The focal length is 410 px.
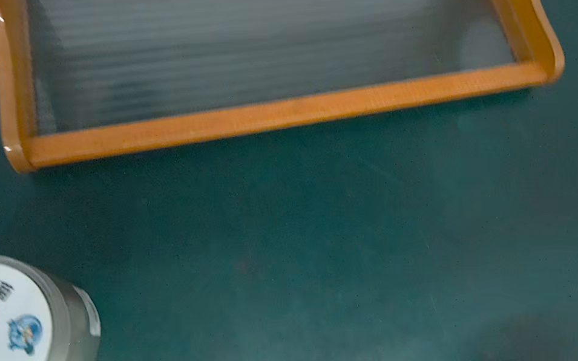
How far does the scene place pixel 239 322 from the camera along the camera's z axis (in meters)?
0.308

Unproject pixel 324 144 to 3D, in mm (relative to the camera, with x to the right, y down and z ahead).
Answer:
(32, -29, 370)

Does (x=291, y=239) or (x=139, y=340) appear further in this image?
(x=291, y=239)

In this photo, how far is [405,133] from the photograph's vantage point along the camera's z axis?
1.275 feet

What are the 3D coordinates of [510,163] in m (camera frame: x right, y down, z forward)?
(0.214, -0.014, 0.400)

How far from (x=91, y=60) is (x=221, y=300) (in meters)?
0.219

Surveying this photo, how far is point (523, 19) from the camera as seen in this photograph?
42.6 centimetres

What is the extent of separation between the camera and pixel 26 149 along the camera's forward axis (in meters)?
0.294

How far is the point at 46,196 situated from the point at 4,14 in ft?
0.413

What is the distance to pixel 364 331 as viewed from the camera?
323 millimetres

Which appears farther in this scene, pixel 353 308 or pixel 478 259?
pixel 478 259

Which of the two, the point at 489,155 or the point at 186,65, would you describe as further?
the point at 489,155

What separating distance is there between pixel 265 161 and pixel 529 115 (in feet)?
0.906

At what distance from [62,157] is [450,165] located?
332 millimetres

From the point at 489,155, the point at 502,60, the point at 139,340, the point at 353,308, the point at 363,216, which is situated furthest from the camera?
the point at 502,60

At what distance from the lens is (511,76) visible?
0.404 metres

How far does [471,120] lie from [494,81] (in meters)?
0.038

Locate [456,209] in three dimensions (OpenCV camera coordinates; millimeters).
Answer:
(152, 25, 373)

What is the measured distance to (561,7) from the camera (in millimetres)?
479

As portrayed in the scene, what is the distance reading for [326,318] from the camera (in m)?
0.321

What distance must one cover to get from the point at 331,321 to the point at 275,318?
0.045m

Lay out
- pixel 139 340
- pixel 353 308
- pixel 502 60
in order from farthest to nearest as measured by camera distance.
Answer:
pixel 502 60 → pixel 353 308 → pixel 139 340

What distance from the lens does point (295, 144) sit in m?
0.364
